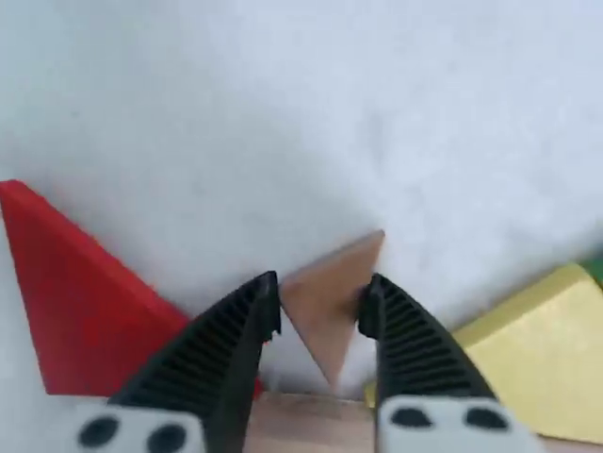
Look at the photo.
**Question:** From the camera's point of view, is pixel 503,85 more than 20 centimeters away?
A) Yes B) No
**Answer:** B)

**Question:** Distance of pixel 293,230 from the lens?
A) 12.5 centimeters B) 19.2 centimeters
**Answer:** A)

**Question:** Find the distance between pixel 337,144 and the camera.
A) 11.8 centimeters B) 8.2 centimeters
**Answer:** A)

**Question:** what's the gap in depth from pixel 485,428 to pixel 78,112
A) 2.9 centimeters B) 4.8 centimeters
**Answer:** B)

